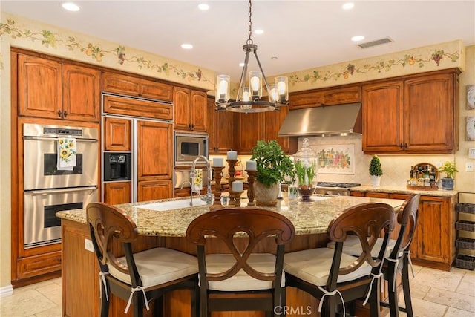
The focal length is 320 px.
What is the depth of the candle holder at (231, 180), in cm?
224.0
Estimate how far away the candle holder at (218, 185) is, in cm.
227.7
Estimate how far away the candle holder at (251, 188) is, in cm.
237.0
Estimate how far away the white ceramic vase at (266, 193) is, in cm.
240.4
